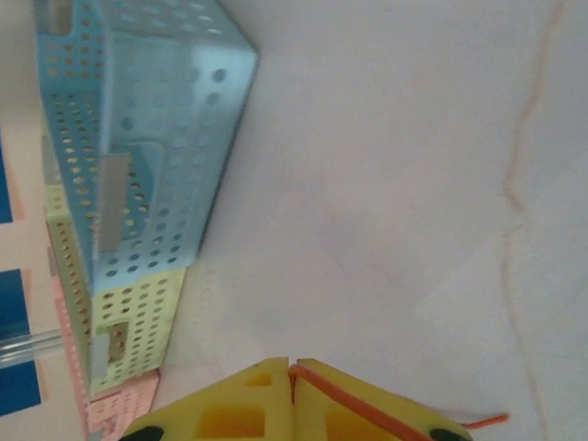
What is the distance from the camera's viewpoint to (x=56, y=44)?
43.1 centimetres

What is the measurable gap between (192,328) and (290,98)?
254mm

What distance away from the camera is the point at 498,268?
0.136 meters

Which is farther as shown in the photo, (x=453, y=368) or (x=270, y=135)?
(x=270, y=135)

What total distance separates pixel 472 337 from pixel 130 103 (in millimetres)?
185

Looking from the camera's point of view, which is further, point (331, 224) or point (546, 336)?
point (331, 224)

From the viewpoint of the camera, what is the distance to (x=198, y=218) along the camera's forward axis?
12.26 inches

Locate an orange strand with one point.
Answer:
(378,412)

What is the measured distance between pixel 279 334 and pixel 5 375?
34.31 inches

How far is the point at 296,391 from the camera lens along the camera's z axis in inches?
2.95

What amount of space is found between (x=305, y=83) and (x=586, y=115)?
0.126 m

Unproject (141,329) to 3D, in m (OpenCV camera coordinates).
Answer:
(-0.147, 0.105, 0.405)

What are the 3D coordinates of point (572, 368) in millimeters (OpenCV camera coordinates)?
(80, 42, 121)

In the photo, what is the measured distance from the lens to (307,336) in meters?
0.234

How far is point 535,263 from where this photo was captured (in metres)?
0.126

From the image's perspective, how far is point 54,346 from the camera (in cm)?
91.5

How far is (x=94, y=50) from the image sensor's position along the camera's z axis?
44.9cm

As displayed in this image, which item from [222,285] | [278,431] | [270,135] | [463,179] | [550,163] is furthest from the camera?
[222,285]
